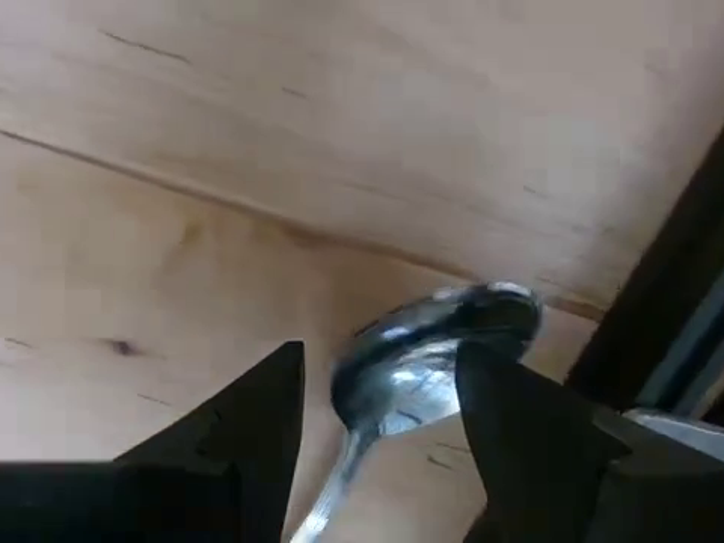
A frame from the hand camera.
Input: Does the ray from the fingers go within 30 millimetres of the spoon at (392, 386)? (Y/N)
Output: Y
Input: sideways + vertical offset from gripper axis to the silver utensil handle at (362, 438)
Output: Move the gripper 3 millimetres to the left and 30 millimetres down.
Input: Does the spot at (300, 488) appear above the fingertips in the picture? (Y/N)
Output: N.
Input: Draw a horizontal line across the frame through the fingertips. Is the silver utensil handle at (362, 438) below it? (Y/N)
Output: Y.
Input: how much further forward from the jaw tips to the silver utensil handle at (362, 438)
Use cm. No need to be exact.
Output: I'd say 1 centimetre.
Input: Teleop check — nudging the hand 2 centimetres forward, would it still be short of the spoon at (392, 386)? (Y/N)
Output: N
